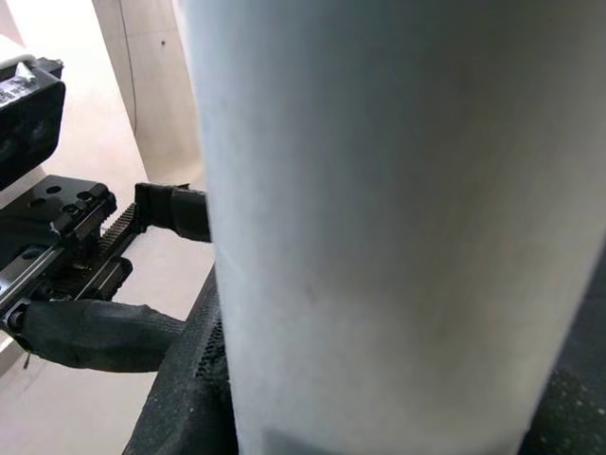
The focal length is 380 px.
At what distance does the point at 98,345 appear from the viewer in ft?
0.412

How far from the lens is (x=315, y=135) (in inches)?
1.71

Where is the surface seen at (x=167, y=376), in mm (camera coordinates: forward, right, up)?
(65, -23, -26)

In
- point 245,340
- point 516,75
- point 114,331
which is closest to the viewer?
point 516,75

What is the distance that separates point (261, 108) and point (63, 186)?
5.97 inches

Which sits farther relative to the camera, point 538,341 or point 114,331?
point 114,331

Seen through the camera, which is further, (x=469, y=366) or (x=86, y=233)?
(x=86, y=233)

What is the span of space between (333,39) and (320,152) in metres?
0.012

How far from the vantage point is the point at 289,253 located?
1.98 inches

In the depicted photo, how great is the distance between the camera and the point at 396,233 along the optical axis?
0.150 feet

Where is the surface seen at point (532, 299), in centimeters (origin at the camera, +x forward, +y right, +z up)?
(5.1, 3.0, -1.0)

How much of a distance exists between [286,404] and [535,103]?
53 millimetres

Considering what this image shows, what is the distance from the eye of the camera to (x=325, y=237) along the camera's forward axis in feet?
0.157

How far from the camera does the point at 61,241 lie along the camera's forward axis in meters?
0.151

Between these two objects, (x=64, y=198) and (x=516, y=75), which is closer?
(x=516, y=75)

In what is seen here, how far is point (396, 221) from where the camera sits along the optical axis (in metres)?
0.045

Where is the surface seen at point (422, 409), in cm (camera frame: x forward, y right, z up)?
(5.6, 1.7, -2.7)

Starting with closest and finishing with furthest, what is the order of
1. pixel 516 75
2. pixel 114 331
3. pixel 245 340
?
pixel 516 75 → pixel 245 340 → pixel 114 331

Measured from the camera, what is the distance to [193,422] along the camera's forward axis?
59 millimetres

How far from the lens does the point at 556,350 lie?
2.39 inches

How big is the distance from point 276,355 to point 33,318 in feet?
0.386

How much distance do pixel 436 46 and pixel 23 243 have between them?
163 mm
